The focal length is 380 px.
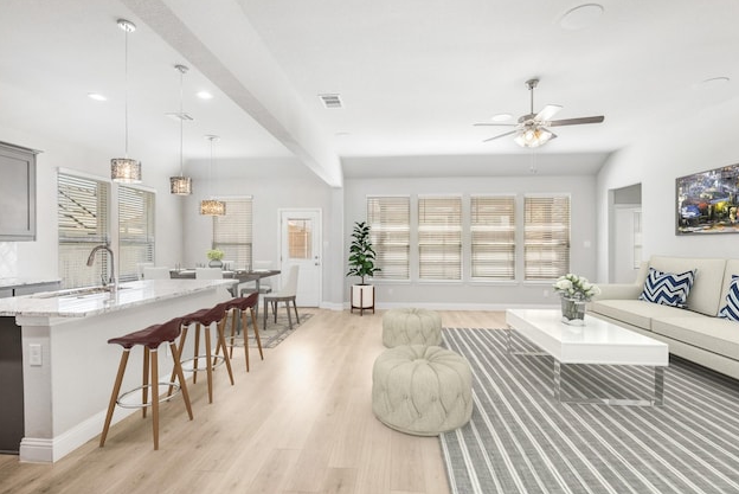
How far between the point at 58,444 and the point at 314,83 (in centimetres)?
350

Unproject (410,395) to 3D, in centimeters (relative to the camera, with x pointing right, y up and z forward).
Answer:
(27, -98, 250)

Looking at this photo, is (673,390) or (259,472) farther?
(673,390)

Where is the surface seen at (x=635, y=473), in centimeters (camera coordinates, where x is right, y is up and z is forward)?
(146, -124, 205)

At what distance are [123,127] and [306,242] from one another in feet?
11.9

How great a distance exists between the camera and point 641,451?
226 cm

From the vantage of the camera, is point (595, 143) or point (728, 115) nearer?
point (728, 115)

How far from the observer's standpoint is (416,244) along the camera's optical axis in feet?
24.8

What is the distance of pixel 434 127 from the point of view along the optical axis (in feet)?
17.3

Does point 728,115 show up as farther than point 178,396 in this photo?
Yes

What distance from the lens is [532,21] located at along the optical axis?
2.77 metres

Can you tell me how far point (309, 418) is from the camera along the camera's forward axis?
2.77 metres

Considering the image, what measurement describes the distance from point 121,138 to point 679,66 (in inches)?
269

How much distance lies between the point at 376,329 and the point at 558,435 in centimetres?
342

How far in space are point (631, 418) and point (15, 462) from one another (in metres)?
4.00

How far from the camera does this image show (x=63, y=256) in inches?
199

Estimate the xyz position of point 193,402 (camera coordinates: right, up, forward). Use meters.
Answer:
(-1.43, -1.26, 3.07)

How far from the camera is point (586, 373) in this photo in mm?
3656

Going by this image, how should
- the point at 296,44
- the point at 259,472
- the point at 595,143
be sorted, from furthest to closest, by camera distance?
the point at 595,143, the point at 296,44, the point at 259,472

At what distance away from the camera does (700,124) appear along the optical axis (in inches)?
185

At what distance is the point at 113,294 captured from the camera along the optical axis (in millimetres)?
2887

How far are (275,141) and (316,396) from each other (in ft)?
14.0

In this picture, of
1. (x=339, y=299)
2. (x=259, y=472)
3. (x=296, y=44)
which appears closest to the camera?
(x=259, y=472)
